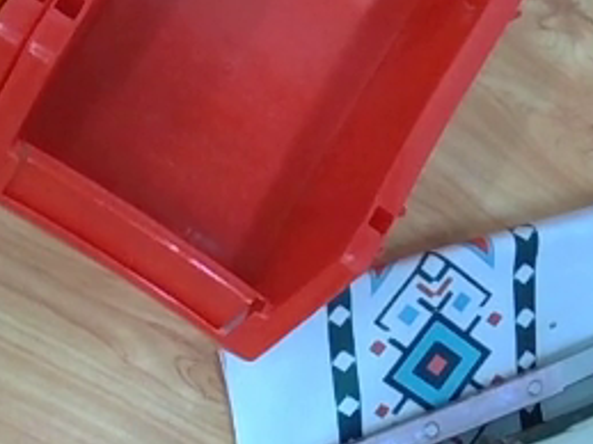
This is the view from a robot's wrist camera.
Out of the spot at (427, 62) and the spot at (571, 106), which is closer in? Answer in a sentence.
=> Looking at the spot at (427, 62) and the spot at (571, 106), what sits nearer the lens is the spot at (427, 62).
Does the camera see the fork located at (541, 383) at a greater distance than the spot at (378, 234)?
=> Yep.
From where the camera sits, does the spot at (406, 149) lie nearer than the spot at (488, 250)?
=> Yep.
